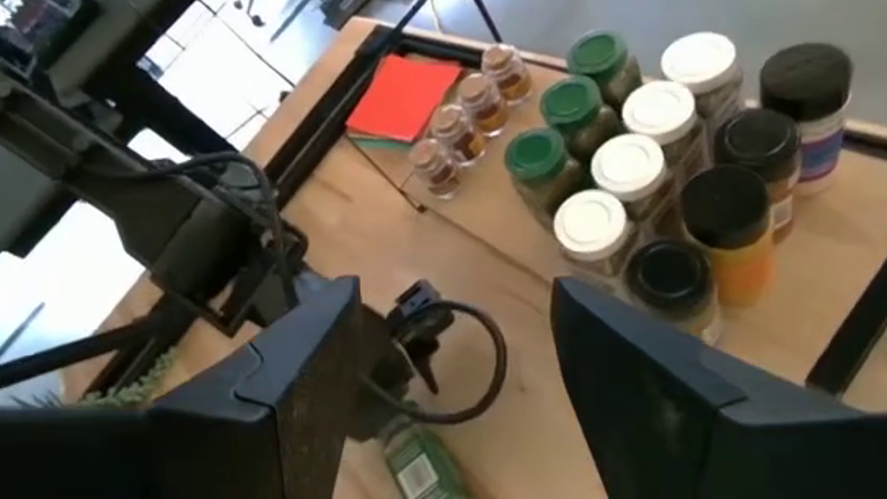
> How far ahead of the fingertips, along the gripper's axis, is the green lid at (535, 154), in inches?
Approx. 10.9 inches.
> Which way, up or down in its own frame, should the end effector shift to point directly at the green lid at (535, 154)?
Shift down.
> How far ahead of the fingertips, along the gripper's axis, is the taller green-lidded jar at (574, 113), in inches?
Approx. 11.2 inches.
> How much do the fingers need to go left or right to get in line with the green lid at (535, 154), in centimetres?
About 8.0 centimetres right, I think.
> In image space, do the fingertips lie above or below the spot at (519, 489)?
The fingertips appear above the spot at (519, 489) in the 2D image.
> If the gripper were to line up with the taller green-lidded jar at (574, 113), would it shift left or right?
Right, that's it.
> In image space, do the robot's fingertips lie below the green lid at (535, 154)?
Yes.
